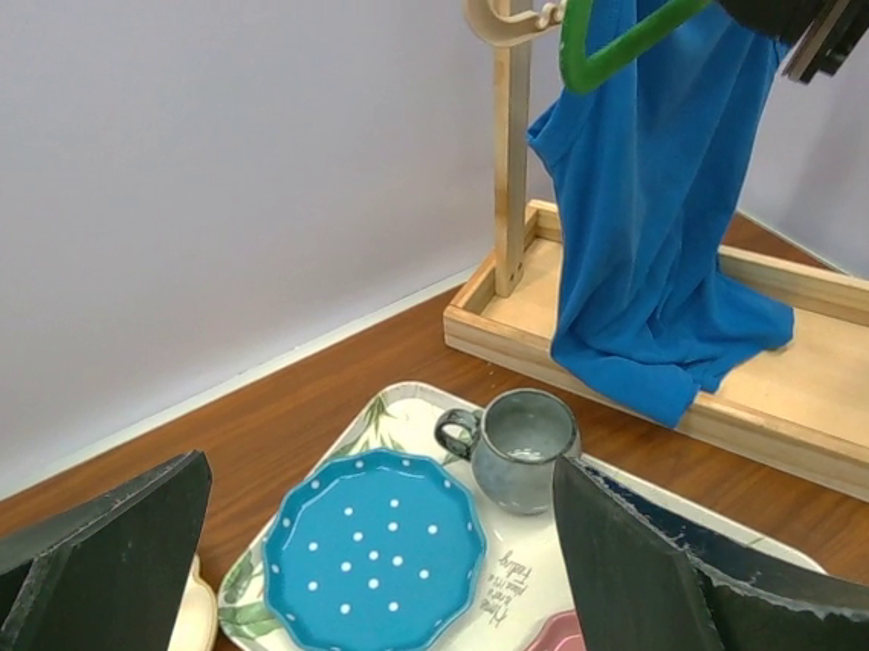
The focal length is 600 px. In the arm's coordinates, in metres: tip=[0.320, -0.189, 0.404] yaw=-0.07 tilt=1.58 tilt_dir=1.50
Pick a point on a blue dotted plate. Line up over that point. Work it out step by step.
Blue dotted plate: pixel (376, 546)
Spot straight below the gripper: below the image
Error right in the image ≈ -0.066 m
Error up in the image ≈ 0.160 m
Image right, in the arm's axes = (cos(yaw), sin(yaw)) = (cos(-0.07), sin(-0.07)) = (0.998, -0.070)
Image up, in the arm's axes = (-sin(yaw), cos(yaw)) = (0.070, 0.998)
Move = error right × image right + error up × image up = -0.066 × (0.998, -0.070) + 0.160 × (0.070, 0.998) = (-0.055, 0.164) m
Goal = tip + move = (0.320, -0.189) + (-0.055, 0.164) = (0.265, -0.025) m
Length of the move = √((-0.055)² + 0.164²) = 0.173 m
Already lined up (within 0.02 m)? 0.173 ≥ 0.02, so no
